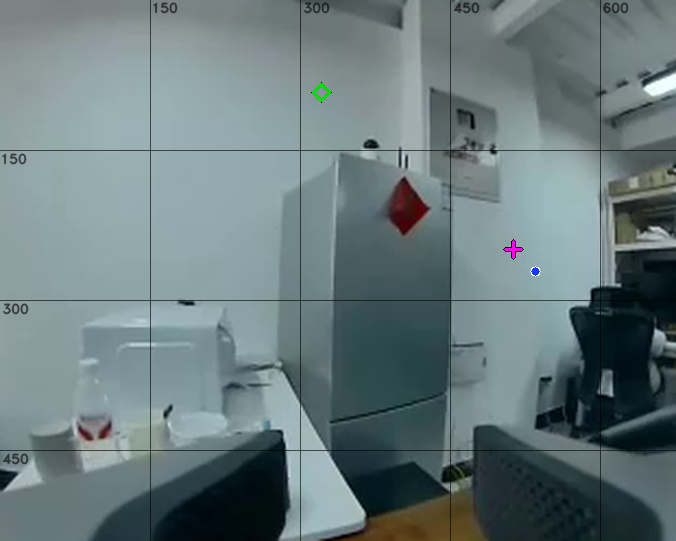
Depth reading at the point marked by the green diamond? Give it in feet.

About 5.1 ft.

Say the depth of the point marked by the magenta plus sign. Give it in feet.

About 5.5 ft.

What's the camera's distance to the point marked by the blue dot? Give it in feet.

About 5.7 ft.

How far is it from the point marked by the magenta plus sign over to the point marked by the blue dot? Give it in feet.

About 0.7 ft.

